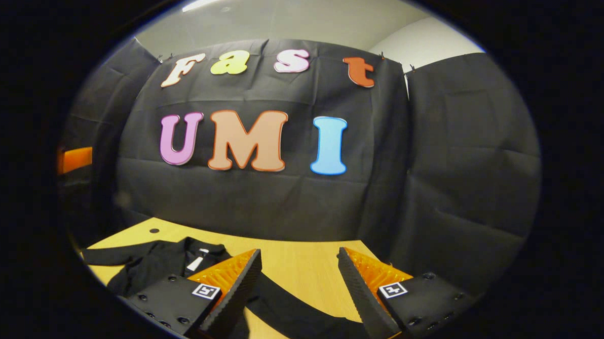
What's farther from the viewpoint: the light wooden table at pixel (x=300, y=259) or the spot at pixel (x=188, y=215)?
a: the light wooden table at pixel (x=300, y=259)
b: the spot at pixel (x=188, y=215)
b
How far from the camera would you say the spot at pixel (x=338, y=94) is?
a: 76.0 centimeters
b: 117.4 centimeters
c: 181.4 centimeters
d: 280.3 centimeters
a
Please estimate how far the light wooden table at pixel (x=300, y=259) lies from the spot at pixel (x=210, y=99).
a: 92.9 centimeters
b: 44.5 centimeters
a
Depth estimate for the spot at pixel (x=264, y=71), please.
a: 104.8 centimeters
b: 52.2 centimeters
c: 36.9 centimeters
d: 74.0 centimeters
d
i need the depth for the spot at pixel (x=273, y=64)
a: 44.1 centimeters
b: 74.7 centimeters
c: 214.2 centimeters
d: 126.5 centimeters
b
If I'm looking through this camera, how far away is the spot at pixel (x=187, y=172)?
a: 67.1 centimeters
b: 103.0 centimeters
a
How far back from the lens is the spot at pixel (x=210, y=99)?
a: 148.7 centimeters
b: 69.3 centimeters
b
